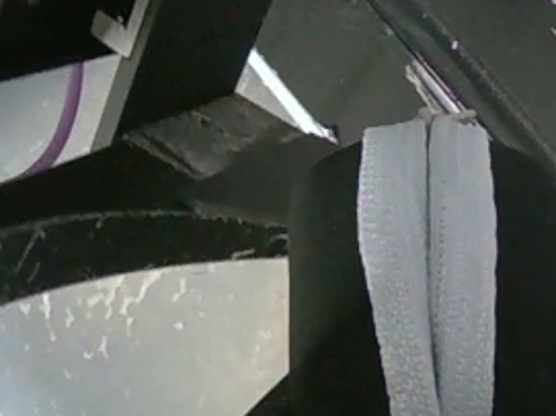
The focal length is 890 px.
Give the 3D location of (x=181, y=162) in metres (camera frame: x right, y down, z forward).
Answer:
(-0.020, -0.010, 0.204)

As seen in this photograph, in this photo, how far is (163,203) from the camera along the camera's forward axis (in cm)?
18.8

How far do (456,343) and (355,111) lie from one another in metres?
0.306

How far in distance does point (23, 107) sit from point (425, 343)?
48.3 centimetres

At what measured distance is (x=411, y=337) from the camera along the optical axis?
0.103 metres

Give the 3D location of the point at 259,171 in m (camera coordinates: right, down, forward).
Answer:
(-0.003, -0.008, 0.210)

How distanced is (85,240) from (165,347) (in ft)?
1.124

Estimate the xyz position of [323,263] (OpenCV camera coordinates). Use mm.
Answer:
(6, 7, 114)

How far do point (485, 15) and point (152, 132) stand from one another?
0.194 metres

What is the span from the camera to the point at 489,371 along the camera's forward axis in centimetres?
10.2

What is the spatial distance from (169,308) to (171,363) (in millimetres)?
33

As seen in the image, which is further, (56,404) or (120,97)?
(56,404)

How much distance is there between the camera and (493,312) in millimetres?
106

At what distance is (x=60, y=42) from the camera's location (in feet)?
0.636

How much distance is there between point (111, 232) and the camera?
0.183 metres

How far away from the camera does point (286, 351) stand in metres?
0.458

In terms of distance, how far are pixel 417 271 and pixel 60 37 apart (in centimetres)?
11.2

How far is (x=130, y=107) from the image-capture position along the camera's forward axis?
20.3 cm

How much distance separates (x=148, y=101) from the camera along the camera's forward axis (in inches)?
8.16
